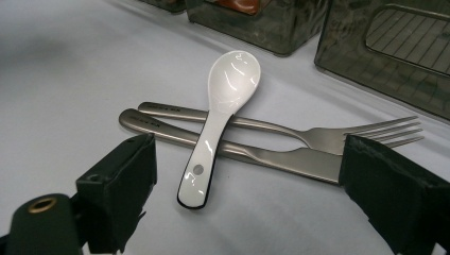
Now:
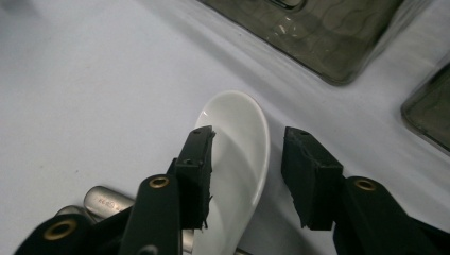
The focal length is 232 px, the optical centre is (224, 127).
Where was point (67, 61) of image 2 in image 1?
[118, 54]
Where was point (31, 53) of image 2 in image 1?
[92, 52]
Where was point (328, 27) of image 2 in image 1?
[272, 21]
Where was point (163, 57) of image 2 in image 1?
[182, 50]
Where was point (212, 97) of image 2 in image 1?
[213, 64]
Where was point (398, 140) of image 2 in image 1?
[314, 76]
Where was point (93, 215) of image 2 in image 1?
[144, 115]
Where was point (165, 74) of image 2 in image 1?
[183, 57]
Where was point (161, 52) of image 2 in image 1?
[180, 48]
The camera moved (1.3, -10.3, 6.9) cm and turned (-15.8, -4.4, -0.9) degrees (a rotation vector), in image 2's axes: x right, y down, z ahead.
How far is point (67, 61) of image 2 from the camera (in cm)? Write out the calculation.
Match in image 1: (118, 54)
Lens distortion: small
Without the rotation = (118, 54) rotated by (15.8, 4.4, 0.9) degrees = (128, -23)
Parallax in y = -23 - 61 = -84 px
Pixels from centre = -23 - 127 = -150 px
Depth = (focal length * move down - pixels from centre * move ahead) / parallax = (232 * (-10.3) - (-150) * 6.9) / (-84) = (-2389.6 - (-1035)) / (-84) = -1354.6 / (-84) = 16.1 cm
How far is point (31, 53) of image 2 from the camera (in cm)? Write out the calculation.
Match in image 1: (92, 52)
Lens distortion: small
Without the rotation = (92, 52) rotated by (15.8, 4.4, 0.9) degrees = (100, -25)
Parallax in y = -25 - 53 = -78 px
Pixels from centre = -25 - 127 = -152 px
Depth = (focal length * move down - pixels from centre * move ahead) / parallax = (232 * (-10.3) - (-152) * 6.9) / (-78) = (-2389.6 - (-1048.8)) / (-78) = -1340.8 / (-78) = 17.2 cm
